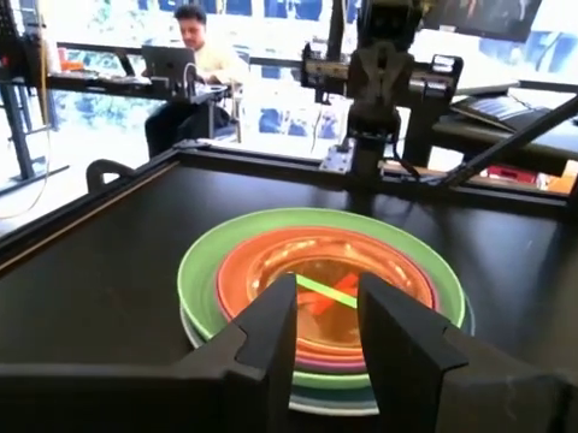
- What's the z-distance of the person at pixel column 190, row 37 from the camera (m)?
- The person at pixel column 190, row 37 sits about 2.322 m away.
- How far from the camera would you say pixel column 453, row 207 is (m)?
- Close to 0.642 m.
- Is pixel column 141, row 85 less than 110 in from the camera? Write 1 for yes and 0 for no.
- 1
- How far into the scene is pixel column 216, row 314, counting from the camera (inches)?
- Estimated at 11.7 in.
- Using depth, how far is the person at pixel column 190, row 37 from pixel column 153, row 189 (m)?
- It's about 2.014 m.
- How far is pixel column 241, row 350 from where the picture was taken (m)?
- The camera is 0.062 m from pixel column 241, row 350.
